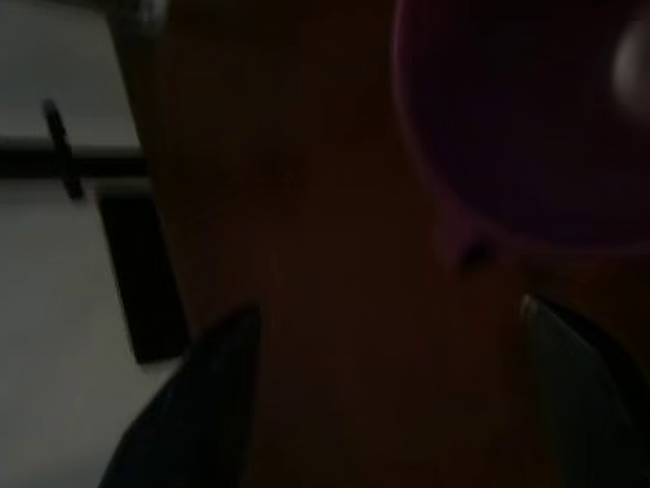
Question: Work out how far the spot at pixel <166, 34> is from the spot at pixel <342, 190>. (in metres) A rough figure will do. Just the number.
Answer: 0.22

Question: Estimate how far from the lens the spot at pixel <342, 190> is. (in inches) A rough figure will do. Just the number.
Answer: 11

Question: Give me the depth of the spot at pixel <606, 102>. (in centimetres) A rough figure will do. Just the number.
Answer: 16

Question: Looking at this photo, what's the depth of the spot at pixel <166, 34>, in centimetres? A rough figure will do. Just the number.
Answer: 40

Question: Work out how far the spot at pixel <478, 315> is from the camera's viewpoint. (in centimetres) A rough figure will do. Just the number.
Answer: 20

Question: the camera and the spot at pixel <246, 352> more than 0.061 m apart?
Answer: yes

